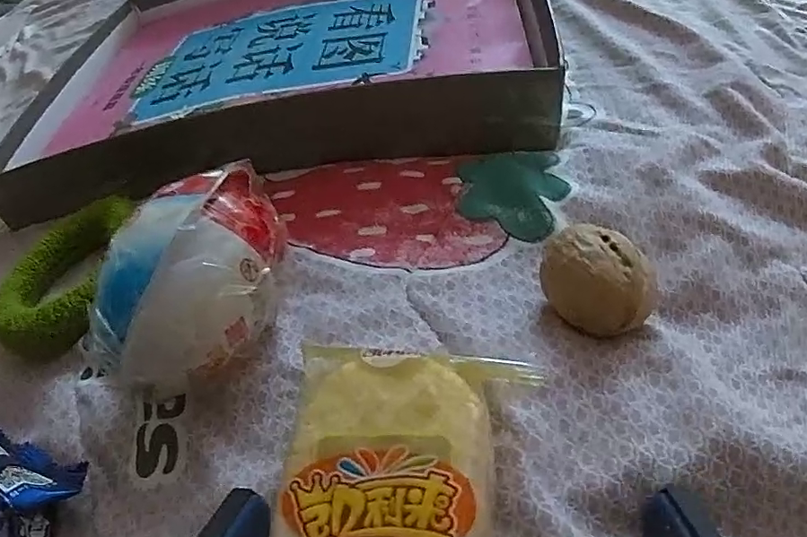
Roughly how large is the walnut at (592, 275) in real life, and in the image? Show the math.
Real size ≈ 3.4 cm
Endpoints: (556, 233), (638, 327)
Size in pixels = √((638 - 556)² + (327 - 233)²) = 125 px
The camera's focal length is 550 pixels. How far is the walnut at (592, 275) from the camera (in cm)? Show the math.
Depth = focal length × real size / size in pixels = 550 × 3.4 / 125 = 15.0 cm
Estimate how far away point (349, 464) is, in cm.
9.9
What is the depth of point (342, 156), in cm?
20.9
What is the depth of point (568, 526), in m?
0.11
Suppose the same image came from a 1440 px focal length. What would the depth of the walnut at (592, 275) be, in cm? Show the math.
Depth = focal length × real size / size in pixels = 1440 × 3.4 / 125 = 39.2 cm
